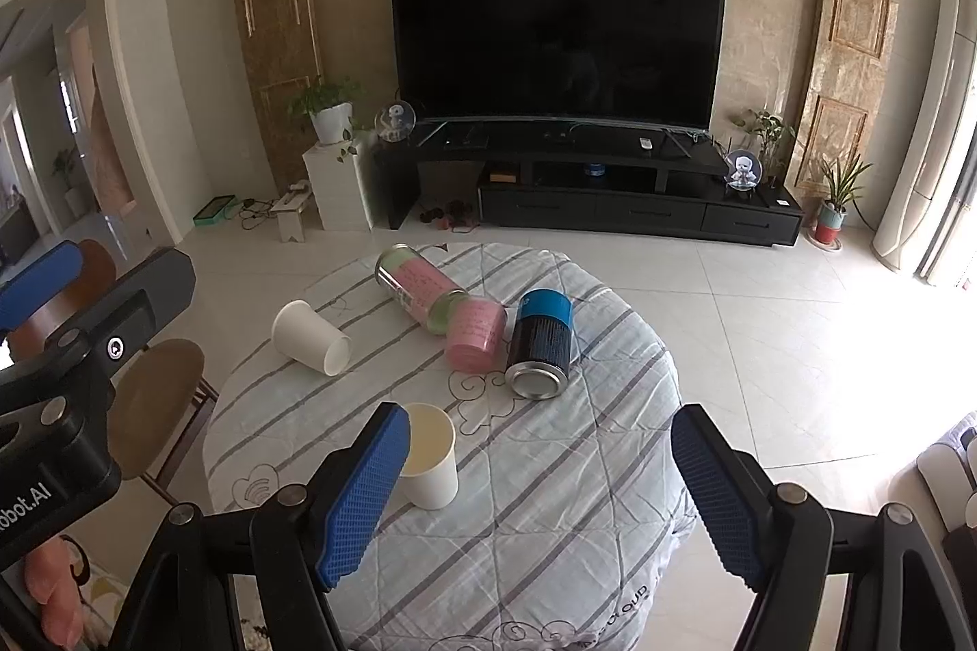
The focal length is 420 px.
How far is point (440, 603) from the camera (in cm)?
28.2
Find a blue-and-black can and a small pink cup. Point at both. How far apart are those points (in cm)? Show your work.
Blue-and-black can: pixel (536, 375), depth ≈ 41.4 cm
Small pink cup: pixel (475, 328), depth ≈ 45.1 cm
Offset across the image ≈ 7.9 cm
Depth offset = 45.1 - 41.4 = 3.7 cm
Distance = √(offset across the image² + depth offset²) = √(7.9² + 3.7²) = 8.7 cm
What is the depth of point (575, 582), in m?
0.299
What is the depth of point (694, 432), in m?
0.102
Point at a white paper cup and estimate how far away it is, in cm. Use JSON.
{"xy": [304, 334], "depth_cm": 43.5}
